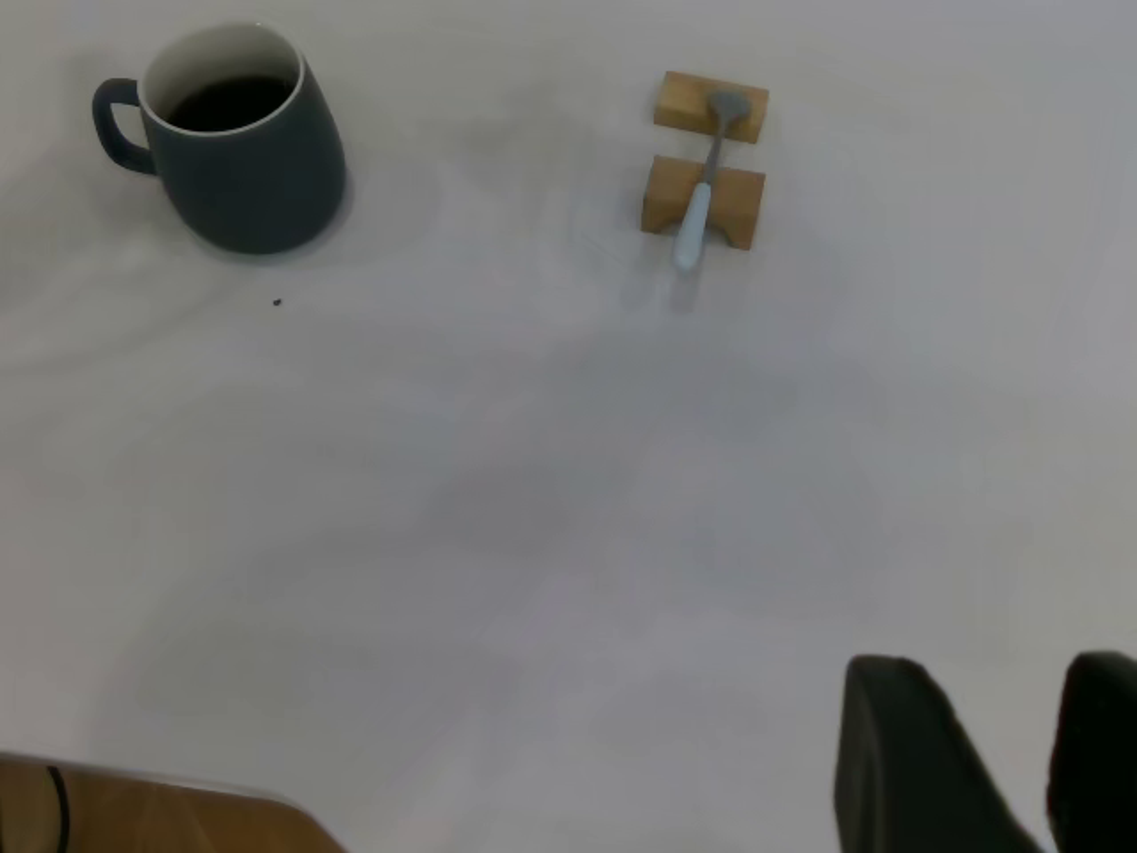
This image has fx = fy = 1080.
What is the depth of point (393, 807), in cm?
43.7
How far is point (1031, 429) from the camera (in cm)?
52.6
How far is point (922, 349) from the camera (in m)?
0.547
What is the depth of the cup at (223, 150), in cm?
53.7
